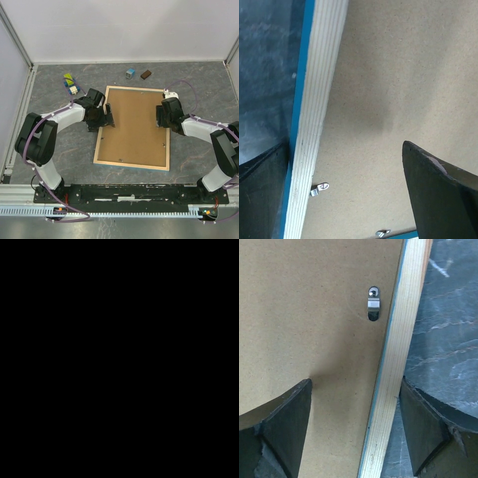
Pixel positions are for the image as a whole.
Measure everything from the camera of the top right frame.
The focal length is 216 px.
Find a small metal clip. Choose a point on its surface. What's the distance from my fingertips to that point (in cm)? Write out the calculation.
Where the fingertips would meet: at (344, 147), depth ≈ 14.9 cm
Small metal clip: at (319, 188), depth ≈ 18.5 cm
Ahead = object depth − fingertip depth = 18.5 − 14.9 = 3.6 cm
Right of the fingertips ≈ -2.2 cm
Down from the fingertips ≈ 4.0 cm
Total distance = √(ahead² + right² + down²) = √(3.6² + (-2.2)² + 4.0²) = 5.8 cm
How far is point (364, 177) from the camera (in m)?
0.197
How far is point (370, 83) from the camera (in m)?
0.143
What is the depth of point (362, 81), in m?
0.139
